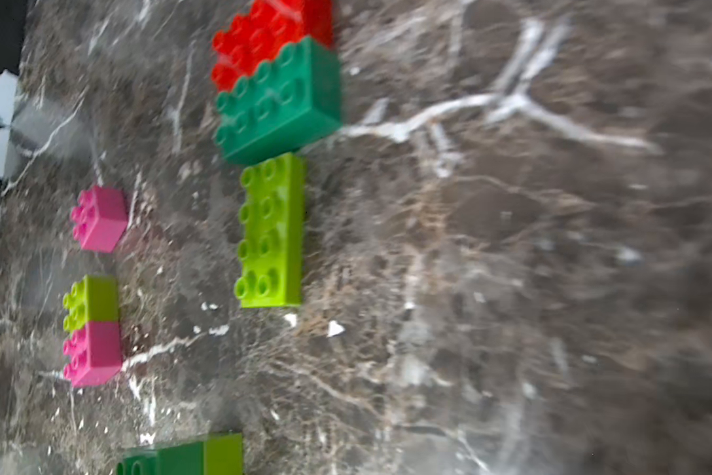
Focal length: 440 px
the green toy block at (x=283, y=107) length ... 6.4 cm
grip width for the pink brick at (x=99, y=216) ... 4.1 cm
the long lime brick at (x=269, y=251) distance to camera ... 19.0 cm
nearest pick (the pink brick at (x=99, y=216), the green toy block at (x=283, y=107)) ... The green toy block
